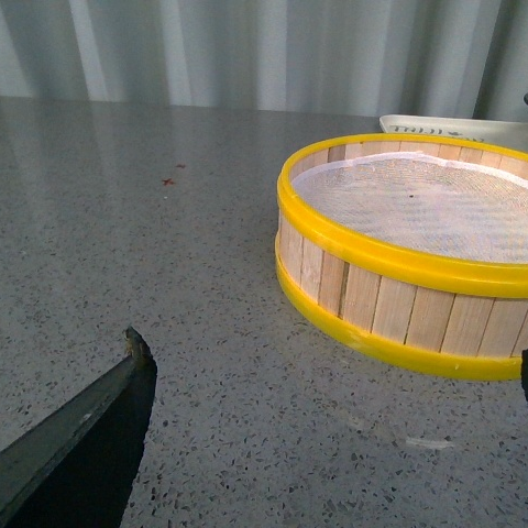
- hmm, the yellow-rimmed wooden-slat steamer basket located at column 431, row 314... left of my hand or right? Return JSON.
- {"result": "right"}
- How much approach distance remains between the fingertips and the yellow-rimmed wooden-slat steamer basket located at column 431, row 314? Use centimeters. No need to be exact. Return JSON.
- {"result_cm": 9}
